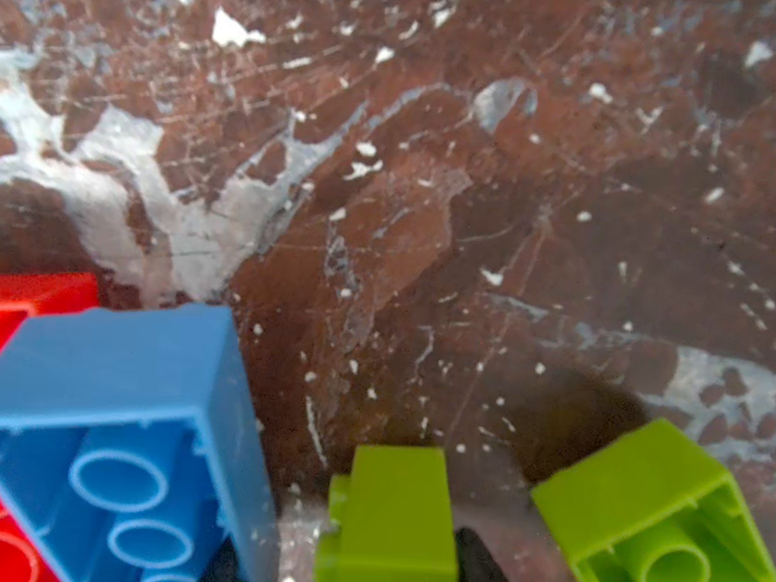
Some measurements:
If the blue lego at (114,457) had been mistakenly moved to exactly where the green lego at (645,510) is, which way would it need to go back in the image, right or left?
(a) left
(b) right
a
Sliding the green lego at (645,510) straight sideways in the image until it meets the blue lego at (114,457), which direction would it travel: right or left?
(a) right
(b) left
b
